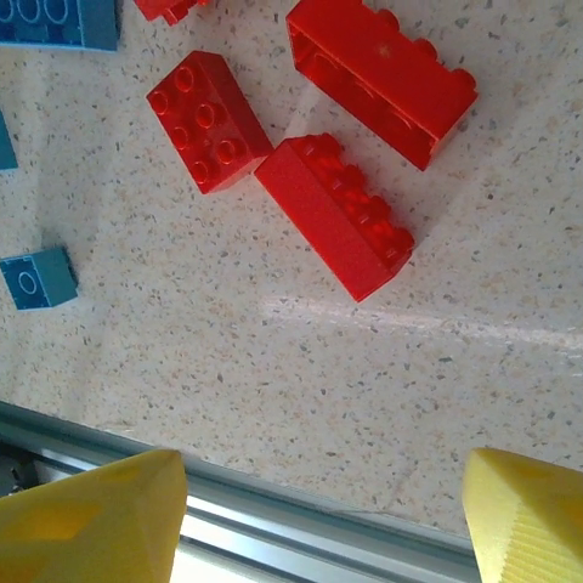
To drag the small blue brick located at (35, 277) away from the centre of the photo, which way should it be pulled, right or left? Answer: Left
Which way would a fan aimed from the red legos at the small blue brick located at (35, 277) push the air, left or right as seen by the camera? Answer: Left
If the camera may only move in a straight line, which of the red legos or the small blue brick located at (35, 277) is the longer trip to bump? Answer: The small blue brick
